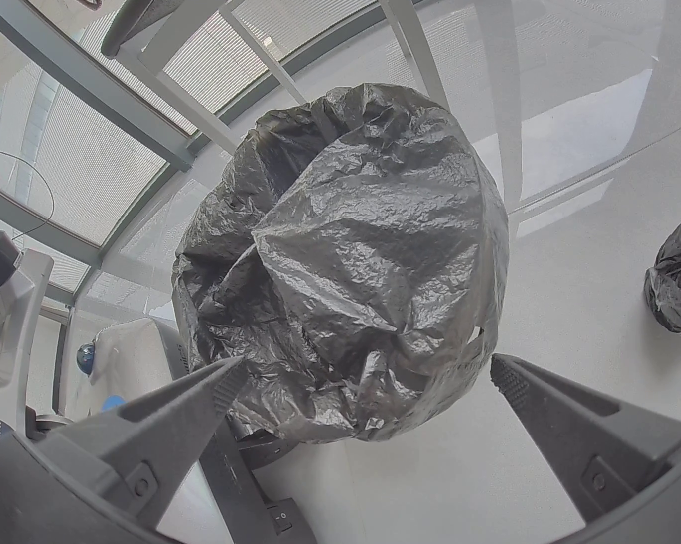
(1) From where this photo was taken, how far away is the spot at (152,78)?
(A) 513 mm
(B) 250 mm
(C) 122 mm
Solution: (B) 250 mm
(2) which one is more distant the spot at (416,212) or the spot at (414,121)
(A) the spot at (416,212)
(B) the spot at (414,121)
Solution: (B) the spot at (414,121)
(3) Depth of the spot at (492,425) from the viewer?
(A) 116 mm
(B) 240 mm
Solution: (B) 240 mm
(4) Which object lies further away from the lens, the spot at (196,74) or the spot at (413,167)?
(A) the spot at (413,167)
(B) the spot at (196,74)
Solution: (B) the spot at (196,74)
